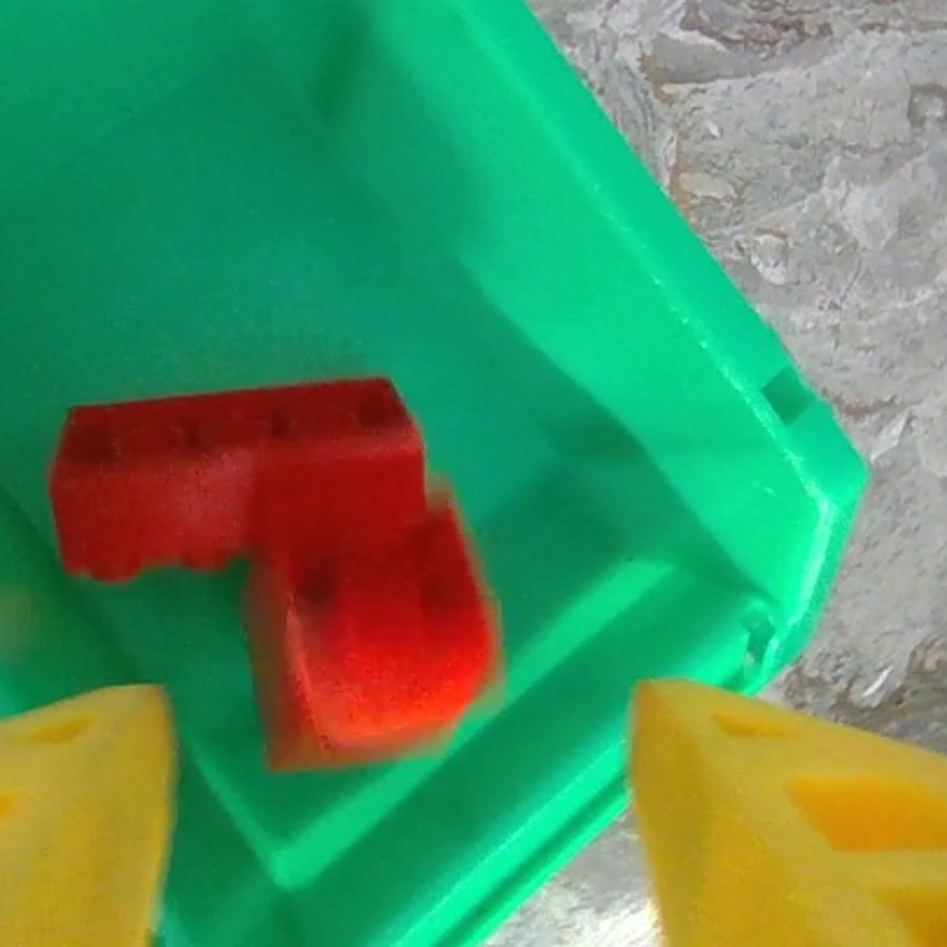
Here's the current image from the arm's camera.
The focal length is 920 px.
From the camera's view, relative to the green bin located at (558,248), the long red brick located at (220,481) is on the left.
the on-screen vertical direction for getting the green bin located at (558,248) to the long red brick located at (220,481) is down
